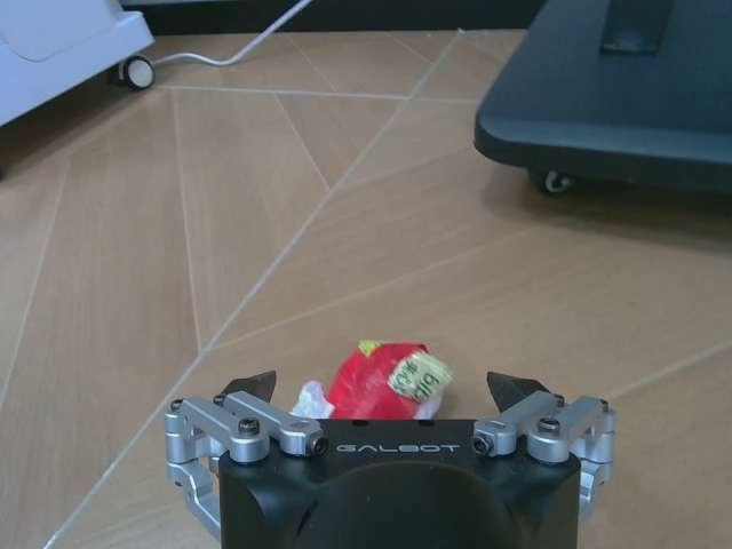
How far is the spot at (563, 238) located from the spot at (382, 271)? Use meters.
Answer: 0.138
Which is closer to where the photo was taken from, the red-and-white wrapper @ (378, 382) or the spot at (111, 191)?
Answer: red-and-white wrapper @ (378, 382)
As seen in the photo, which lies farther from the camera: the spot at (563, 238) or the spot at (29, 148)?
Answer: spot at (29, 148)
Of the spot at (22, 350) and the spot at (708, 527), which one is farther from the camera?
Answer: spot at (22, 350)
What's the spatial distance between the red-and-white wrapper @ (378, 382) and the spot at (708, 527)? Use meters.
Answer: 0.157
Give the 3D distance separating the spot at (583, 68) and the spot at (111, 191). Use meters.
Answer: 0.484
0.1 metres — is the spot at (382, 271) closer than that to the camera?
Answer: no
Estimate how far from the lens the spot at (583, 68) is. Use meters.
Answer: 0.338
